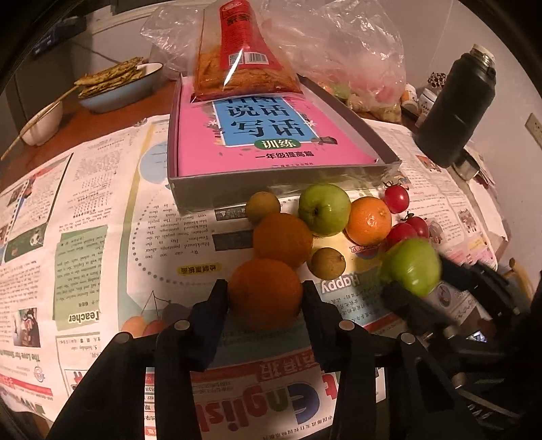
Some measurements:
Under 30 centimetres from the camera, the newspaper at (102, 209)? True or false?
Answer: true
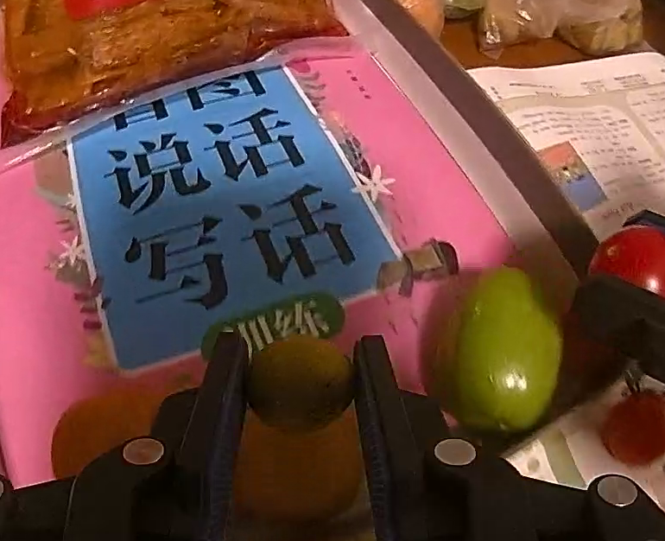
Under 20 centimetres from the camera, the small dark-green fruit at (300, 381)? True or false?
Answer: true
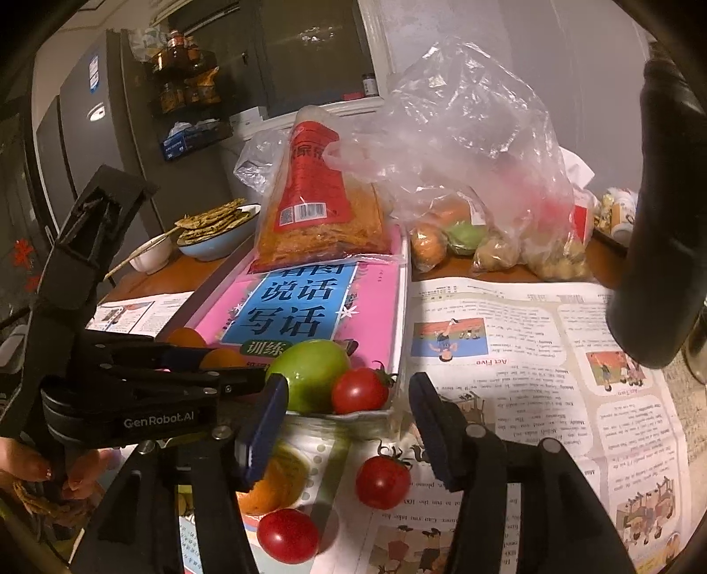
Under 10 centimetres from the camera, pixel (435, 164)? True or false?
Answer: false
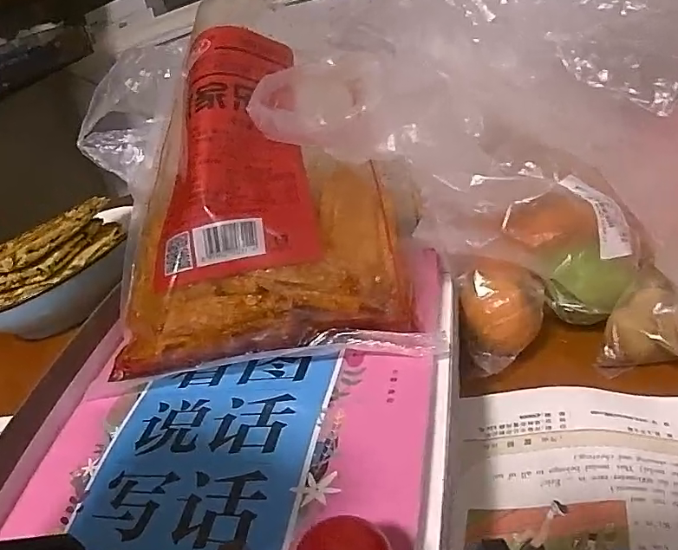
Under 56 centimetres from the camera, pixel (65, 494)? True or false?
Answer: true
